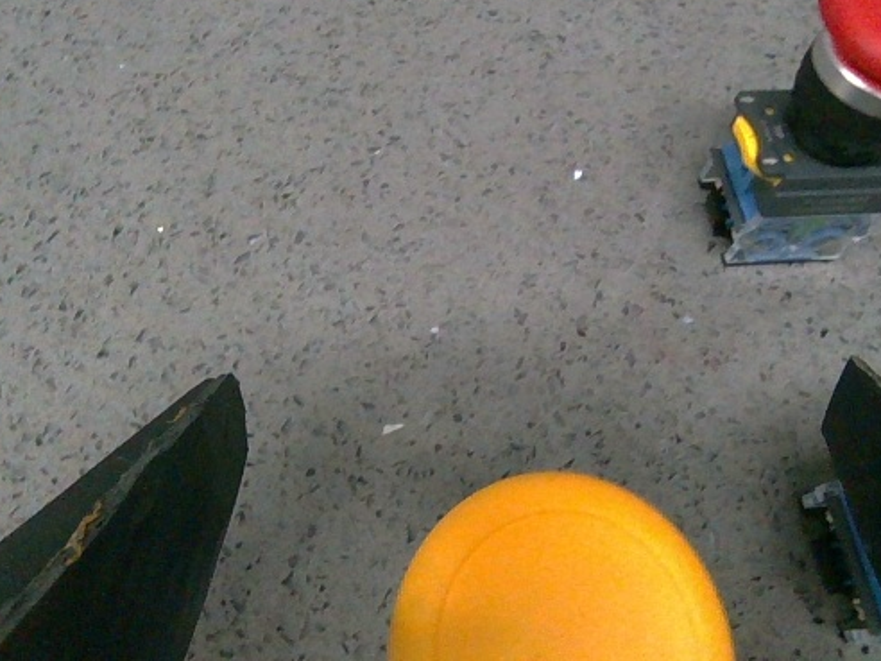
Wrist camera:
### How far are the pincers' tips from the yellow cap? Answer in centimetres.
2.8

